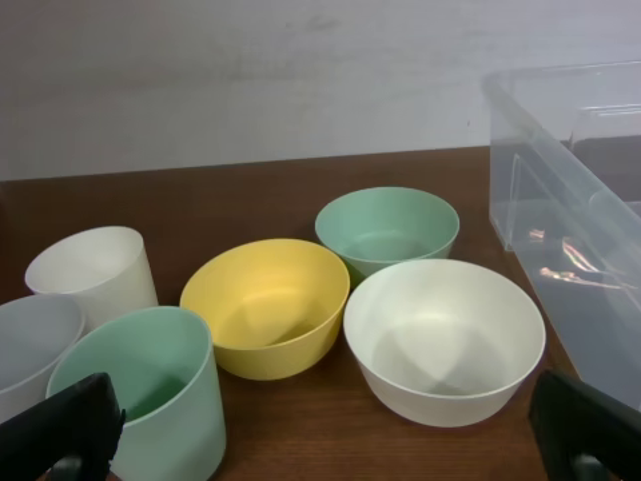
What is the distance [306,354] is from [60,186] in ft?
1.717

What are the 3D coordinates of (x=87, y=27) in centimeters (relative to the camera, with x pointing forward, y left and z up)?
(54.0, 28.9, 26.4)

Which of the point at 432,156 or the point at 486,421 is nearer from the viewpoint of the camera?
the point at 486,421

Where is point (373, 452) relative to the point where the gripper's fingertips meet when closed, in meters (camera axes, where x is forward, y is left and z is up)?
(0.153, -0.029, -0.088)

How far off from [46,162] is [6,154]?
0.058m

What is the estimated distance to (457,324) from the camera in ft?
1.029

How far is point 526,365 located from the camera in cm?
24.0

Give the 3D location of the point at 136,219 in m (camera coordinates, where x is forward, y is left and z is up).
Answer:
(0.516, 0.217, 0.024)

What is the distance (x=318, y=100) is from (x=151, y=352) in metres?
0.416

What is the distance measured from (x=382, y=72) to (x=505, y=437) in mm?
446

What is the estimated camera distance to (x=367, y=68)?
1.795 ft

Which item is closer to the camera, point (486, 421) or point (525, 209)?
point (486, 421)

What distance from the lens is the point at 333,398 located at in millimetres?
281

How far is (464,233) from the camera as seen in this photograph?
0.423 metres

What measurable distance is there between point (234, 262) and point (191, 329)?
0.113 meters

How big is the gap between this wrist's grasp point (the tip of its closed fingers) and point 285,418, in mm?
195

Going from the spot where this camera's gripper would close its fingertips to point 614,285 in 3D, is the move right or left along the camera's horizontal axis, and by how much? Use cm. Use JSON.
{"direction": "right", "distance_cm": 14.4}

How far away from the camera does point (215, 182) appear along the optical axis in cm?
58.2

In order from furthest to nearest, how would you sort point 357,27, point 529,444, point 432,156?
point 432,156
point 357,27
point 529,444

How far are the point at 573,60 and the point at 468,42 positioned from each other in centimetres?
13.5

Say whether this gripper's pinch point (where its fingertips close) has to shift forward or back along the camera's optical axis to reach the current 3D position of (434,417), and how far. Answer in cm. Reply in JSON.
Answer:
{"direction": "forward", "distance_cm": 14.3}

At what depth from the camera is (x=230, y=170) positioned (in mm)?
608

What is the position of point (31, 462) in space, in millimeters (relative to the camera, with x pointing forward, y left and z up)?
(69, 46, -35)

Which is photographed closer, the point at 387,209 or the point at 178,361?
the point at 178,361

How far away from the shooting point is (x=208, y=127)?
600 mm

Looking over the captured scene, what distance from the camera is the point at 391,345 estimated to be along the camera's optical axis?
0.304 metres

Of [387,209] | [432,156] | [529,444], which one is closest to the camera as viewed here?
[529,444]
